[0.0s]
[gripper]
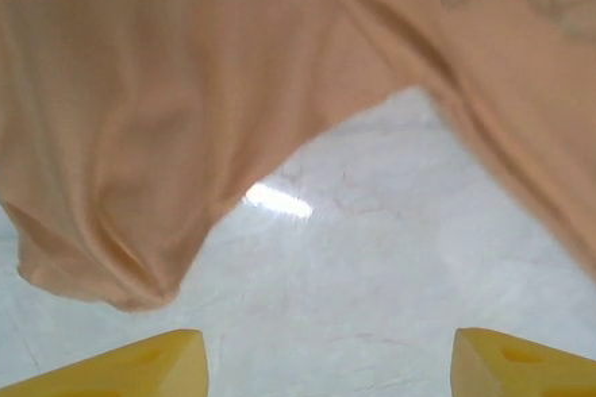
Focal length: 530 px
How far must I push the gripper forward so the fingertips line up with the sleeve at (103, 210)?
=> About 6.7 cm.
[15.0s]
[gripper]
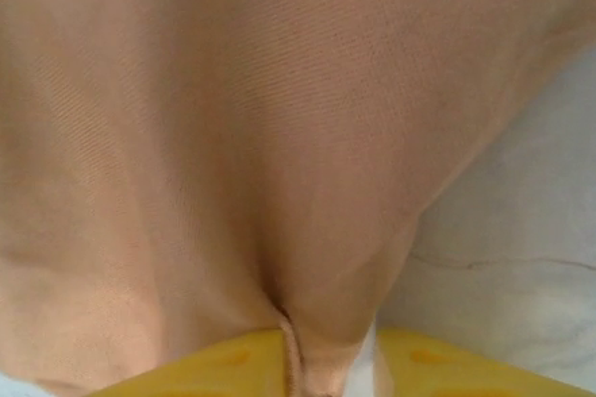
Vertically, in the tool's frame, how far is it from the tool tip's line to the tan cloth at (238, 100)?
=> Up: 4.7 cm.
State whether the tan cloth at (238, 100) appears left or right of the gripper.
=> Left.
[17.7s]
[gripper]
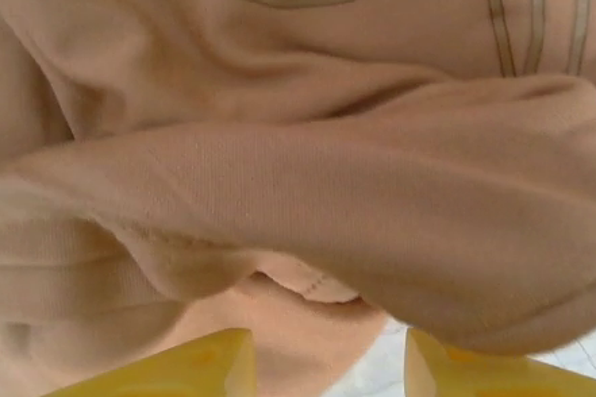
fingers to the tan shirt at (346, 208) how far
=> About 3.2 cm.
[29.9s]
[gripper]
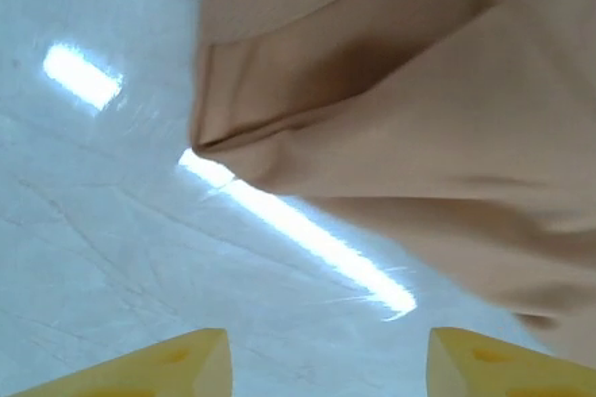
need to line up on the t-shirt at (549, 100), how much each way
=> Right: 5.2 cm, up: 3.0 cm.
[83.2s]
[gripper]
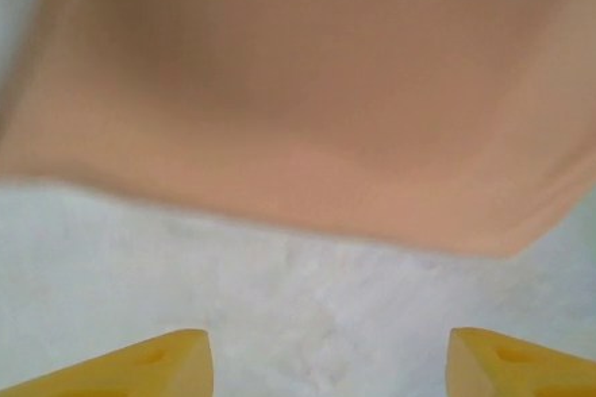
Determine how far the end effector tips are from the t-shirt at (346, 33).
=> About 10.0 cm.
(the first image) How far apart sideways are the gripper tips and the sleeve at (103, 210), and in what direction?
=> Left: 6.7 cm.
